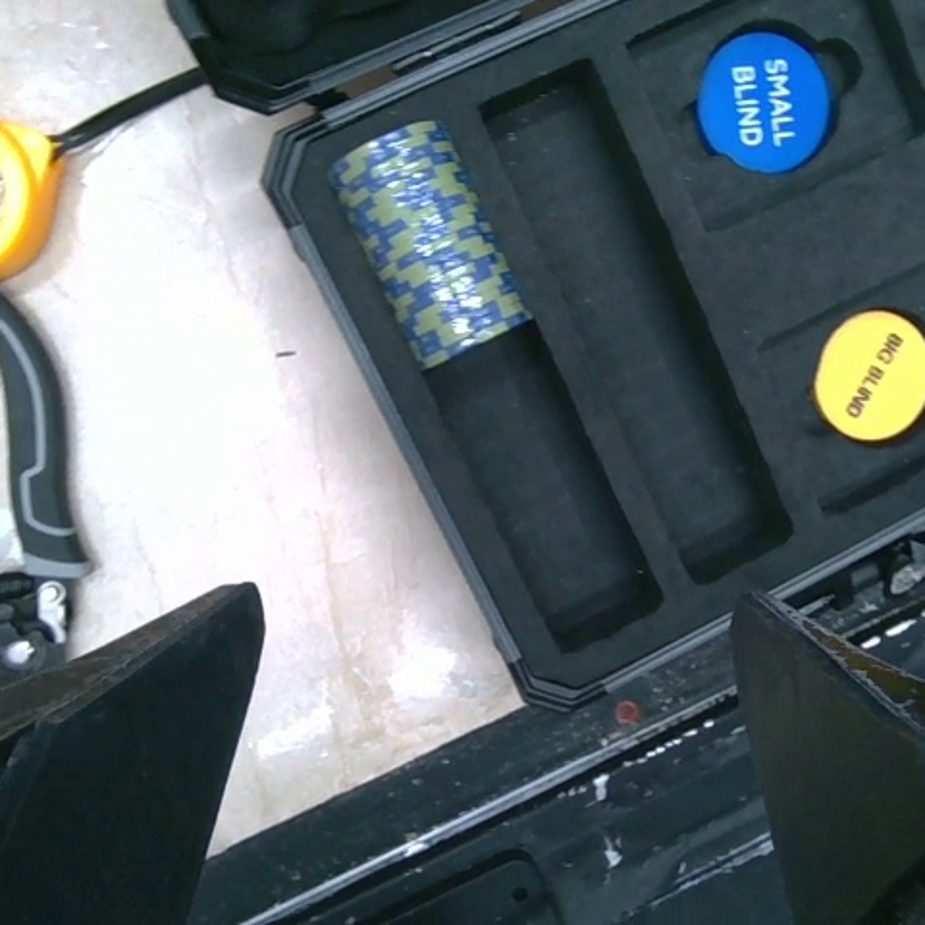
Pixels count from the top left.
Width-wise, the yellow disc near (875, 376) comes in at 5 cm.
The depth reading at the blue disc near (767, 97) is 29 cm.
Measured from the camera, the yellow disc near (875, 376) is 31 cm away.
